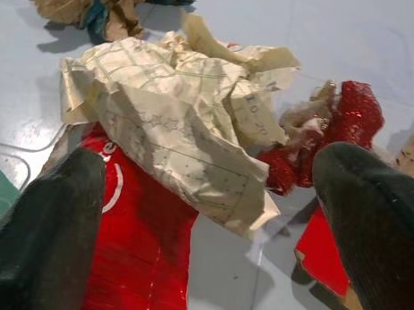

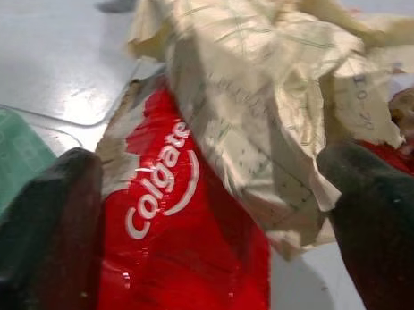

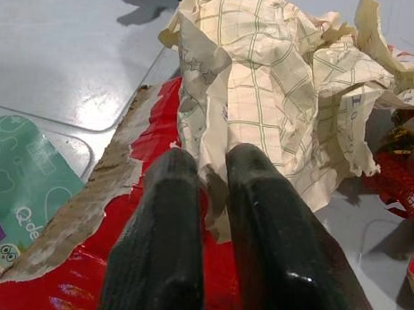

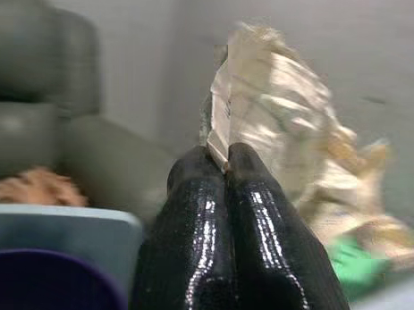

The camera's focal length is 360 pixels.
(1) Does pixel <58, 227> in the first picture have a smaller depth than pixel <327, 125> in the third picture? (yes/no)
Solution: yes
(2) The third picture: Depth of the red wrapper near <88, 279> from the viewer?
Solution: around 100mm
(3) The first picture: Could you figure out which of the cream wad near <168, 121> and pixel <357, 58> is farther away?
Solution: pixel <357, 58>
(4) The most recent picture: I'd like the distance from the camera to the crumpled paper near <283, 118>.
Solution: around 152mm
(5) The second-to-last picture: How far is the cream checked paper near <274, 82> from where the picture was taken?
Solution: around 144mm
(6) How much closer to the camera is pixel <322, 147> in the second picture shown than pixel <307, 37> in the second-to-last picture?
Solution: 63mm
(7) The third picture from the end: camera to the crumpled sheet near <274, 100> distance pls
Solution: around 95mm
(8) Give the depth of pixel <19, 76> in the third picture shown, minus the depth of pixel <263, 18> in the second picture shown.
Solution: 31mm
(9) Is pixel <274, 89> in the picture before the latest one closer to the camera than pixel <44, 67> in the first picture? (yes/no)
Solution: yes
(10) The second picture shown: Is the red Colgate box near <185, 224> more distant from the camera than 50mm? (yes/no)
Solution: yes
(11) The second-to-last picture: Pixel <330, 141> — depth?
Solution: around 153mm
